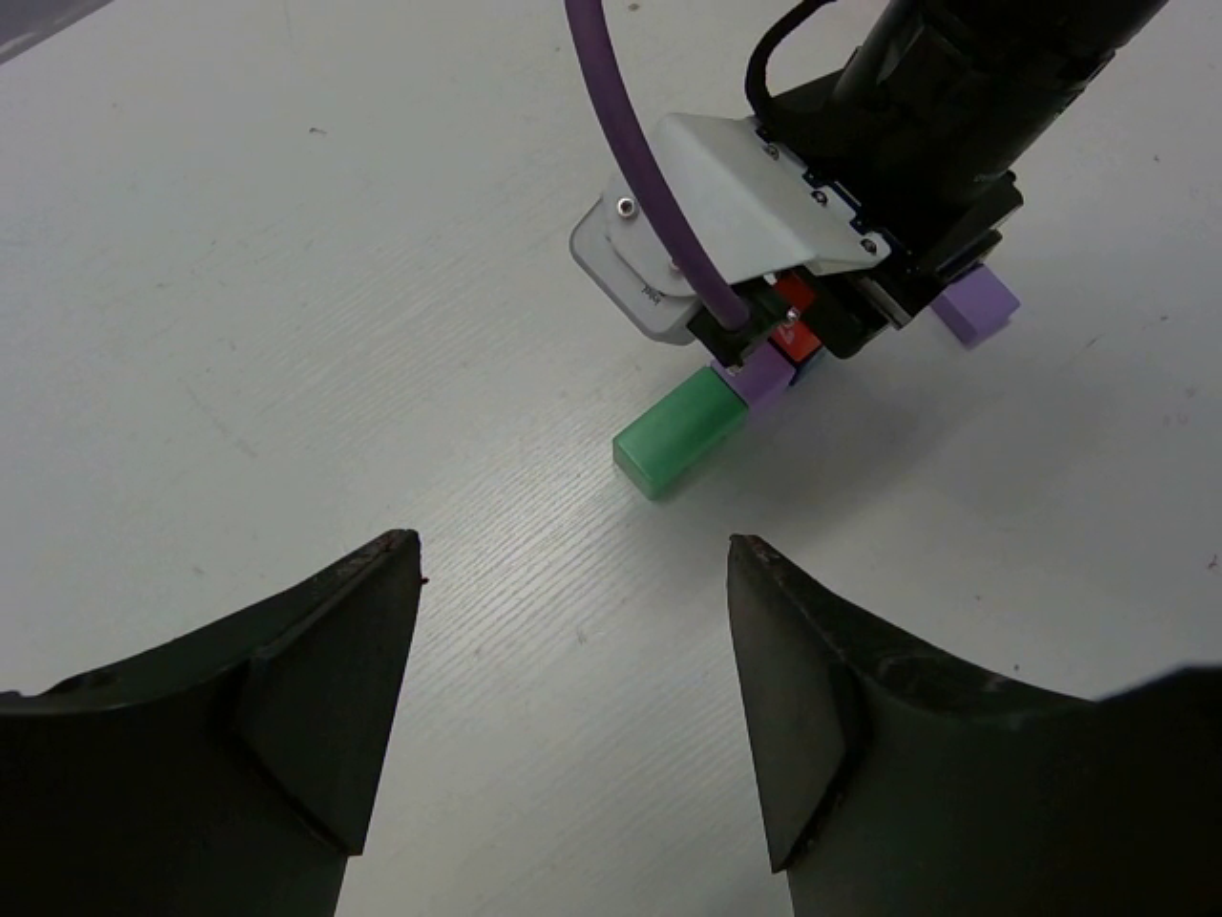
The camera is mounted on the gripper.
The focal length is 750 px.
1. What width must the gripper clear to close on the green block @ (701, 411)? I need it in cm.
3.3 cm
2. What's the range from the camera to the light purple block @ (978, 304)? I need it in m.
0.378 m
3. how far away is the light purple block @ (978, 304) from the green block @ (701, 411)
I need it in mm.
158 mm
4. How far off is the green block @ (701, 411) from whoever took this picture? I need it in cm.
35.1 cm
